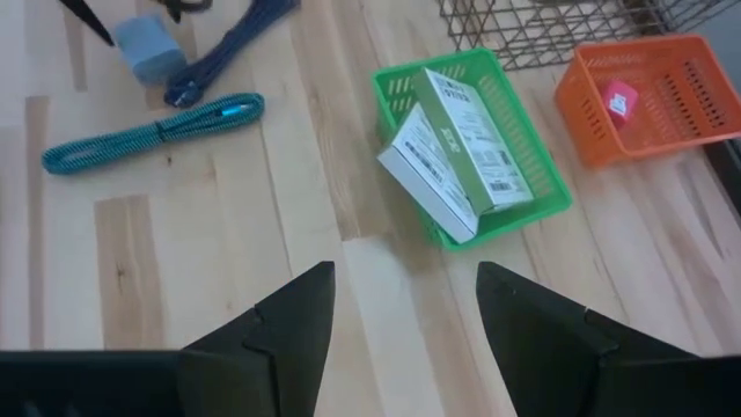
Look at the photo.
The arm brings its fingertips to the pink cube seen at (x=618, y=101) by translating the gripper 22.2 centimetres to the right, 2.7 centimetres up and 27.3 centimetres forward.
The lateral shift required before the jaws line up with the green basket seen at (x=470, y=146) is 5.9 centimetres to the right.
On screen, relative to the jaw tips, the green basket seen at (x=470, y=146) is higher.
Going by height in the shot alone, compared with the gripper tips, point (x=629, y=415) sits lower.
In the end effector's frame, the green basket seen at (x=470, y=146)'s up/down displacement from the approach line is 0.3 centimetres up.
